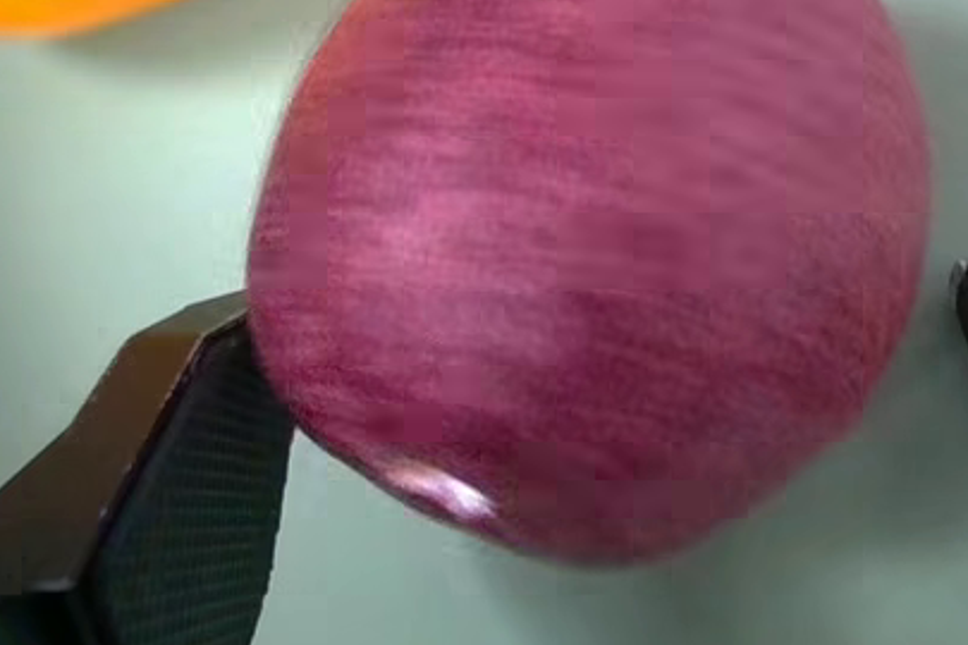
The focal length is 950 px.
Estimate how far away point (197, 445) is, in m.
0.071
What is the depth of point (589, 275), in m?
0.063
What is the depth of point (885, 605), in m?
0.094
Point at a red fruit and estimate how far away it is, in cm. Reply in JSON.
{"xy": [593, 189], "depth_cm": 6.3}
